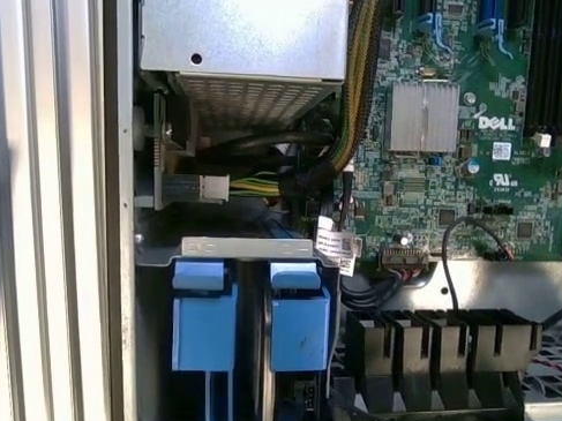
Question: Measure the straight-line distance from the green Dell motherboard at 486,173 to the black ribbed plastic fan shroud at 437,352. Spell it out.
Answer: thirteen centimetres

Question: If I'm looking through this camera, how far away is the black ribbed plastic fan shroud at 437,352? Spell it out.
Answer: twenty-three centimetres

Question: In terms of depth, which comes first from the camera: the spot at 162,317 or the spot at 465,54?
Answer: the spot at 162,317

Question: I'd like the distance from the camera to the spot at 85,257. Spell it out.
Answer: thirty centimetres

Question: Please determine whether the spot at 139,10 is closer to the camera than the green Dell motherboard at 486,173.
Answer: yep

